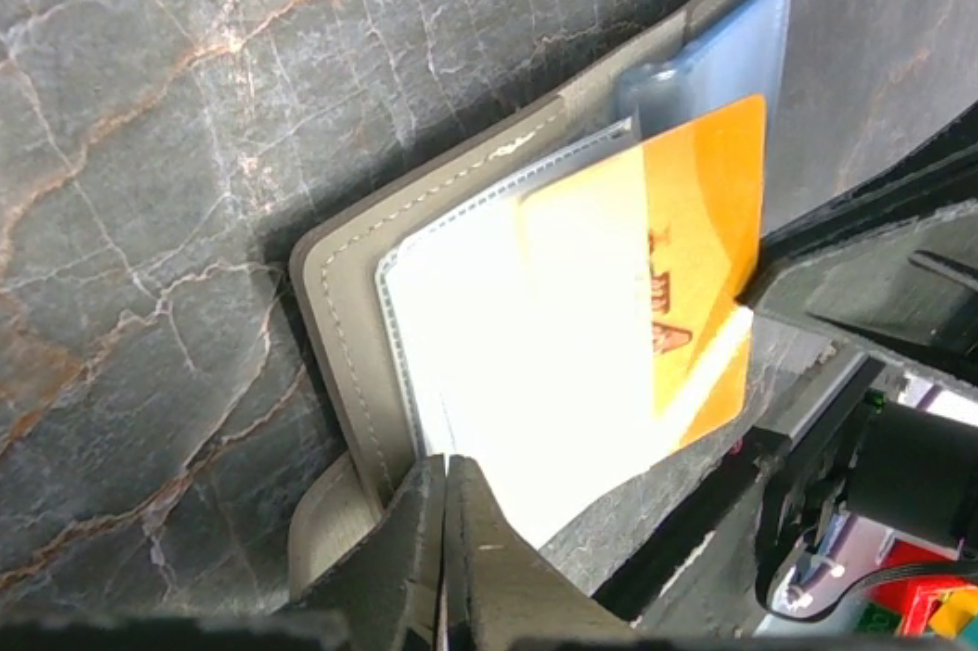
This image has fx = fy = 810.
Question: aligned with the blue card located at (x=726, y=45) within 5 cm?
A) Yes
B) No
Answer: B

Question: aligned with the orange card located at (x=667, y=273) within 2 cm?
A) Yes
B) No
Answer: B

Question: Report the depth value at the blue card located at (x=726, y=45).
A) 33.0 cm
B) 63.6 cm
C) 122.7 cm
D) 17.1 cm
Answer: D

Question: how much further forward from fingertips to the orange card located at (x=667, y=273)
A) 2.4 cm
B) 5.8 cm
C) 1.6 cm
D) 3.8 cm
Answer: D

